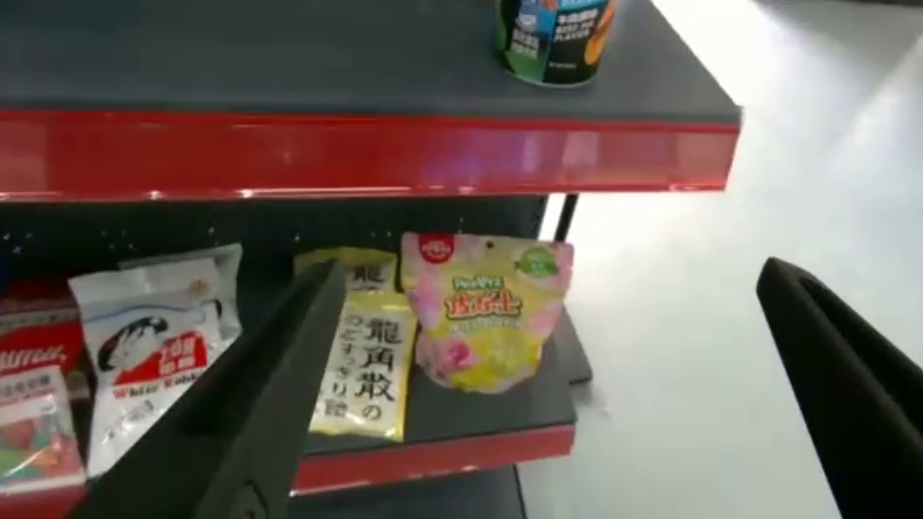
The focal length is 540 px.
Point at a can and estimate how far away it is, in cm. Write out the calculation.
Location: (551, 41)
Edge pixels: (496, 43), (605, 43)
Size in the image = 605 - 496 = 109 px
Real size: about 5.9 cm
Depth = focal length * real size / size in the image = 540 * 5.9 / 109 = 29.2 cm
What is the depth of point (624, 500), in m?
1.08
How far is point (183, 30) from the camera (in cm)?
28.8
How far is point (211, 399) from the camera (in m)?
0.08
